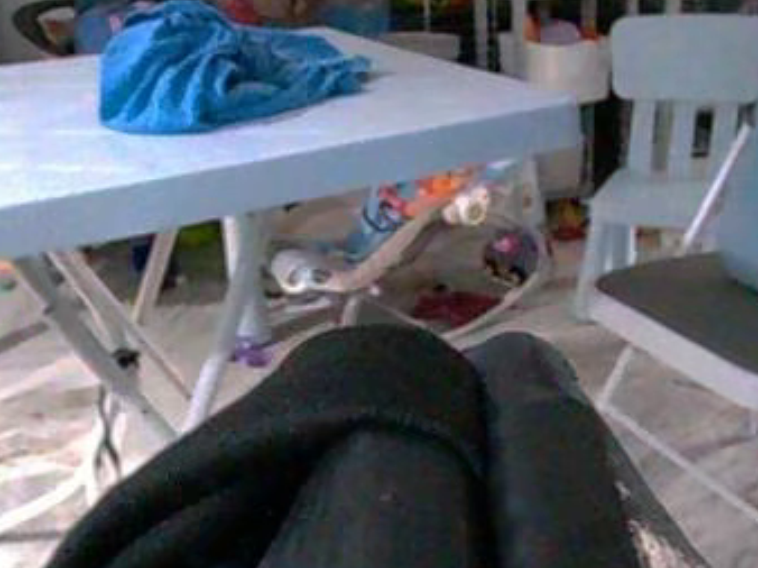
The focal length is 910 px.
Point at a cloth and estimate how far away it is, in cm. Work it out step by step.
Location: (182, 70)
Edges: (102, 67), (366, 67)
Apparent span = 366 - 102 = 264 px
True span ≈ 25.5 cm
Distance = focal length × true span / apparent span = 910 × 25.5 / 264 = 87.9 cm
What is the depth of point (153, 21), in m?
0.827
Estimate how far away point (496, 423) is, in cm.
7.9
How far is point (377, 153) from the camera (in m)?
0.731
